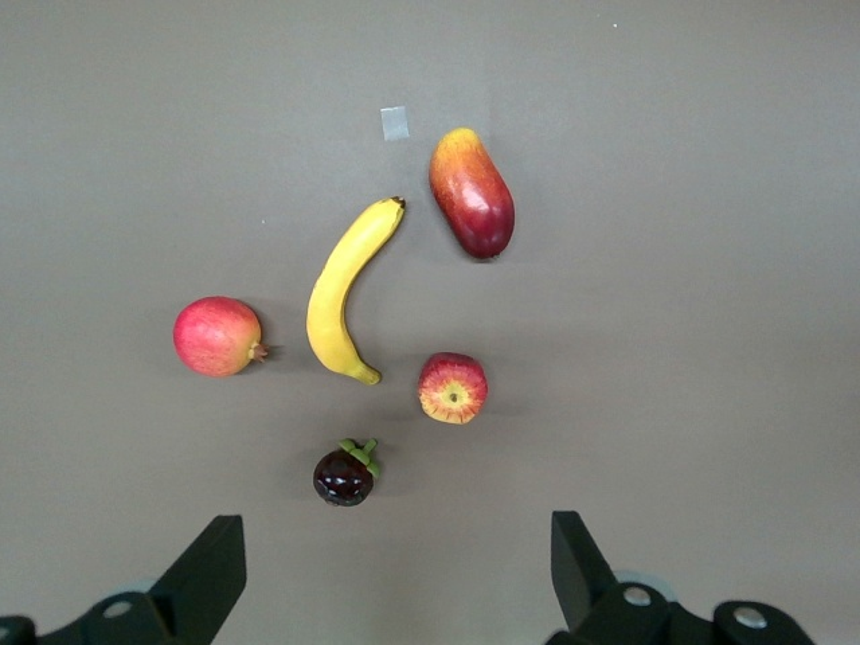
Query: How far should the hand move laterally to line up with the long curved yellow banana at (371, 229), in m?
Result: left: 0.049
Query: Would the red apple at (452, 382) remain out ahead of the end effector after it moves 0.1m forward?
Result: yes
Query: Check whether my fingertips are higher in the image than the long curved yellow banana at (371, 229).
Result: no
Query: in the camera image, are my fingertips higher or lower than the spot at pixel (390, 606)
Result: higher
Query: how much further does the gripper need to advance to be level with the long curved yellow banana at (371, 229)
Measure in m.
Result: 0.333
